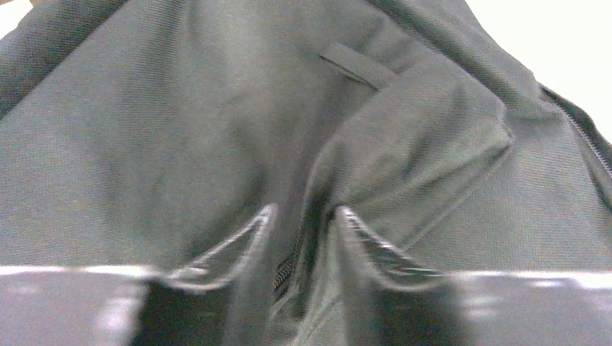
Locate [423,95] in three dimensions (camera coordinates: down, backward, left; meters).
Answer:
(-0.042, -0.166, -0.060)

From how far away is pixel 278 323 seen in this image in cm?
15.6

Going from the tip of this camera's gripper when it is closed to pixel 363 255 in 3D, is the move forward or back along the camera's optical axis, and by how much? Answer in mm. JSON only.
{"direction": "back", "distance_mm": 62}

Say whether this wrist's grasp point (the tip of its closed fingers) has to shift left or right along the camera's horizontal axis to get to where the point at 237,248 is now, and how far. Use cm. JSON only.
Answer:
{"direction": "left", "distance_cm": 2.0}

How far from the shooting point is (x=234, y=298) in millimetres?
69

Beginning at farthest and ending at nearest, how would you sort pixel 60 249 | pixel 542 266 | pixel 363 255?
pixel 542 266 > pixel 60 249 > pixel 363 255

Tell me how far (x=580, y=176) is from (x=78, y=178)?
277mm

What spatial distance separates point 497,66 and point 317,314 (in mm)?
175

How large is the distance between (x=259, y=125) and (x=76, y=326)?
0.492 feet

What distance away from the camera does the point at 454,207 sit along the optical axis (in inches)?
6.90

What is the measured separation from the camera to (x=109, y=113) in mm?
157

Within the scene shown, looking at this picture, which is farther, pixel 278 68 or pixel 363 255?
pixel 278 68

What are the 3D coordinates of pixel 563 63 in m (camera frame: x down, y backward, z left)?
(-0.095, -0.265, -0.216)

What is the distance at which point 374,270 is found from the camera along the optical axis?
76 millimetres

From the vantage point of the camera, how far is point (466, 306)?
36mm

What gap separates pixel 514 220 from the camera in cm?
17.7

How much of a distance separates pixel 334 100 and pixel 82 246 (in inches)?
5.79

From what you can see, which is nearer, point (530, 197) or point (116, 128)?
point (116, 128)

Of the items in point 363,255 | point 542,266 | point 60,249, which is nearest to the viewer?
point 363,255

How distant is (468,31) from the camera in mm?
185

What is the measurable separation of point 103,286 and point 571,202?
0.233 meters

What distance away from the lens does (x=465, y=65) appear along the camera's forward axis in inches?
7.37

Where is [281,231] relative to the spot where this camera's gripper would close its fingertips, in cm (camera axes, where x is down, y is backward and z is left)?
(1.1, -1.3, 1.4)

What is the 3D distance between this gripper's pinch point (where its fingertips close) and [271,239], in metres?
0.026

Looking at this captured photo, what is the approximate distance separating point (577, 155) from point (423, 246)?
111 mm

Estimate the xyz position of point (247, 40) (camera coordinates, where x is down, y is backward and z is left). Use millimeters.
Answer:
(-73, -170, 35)
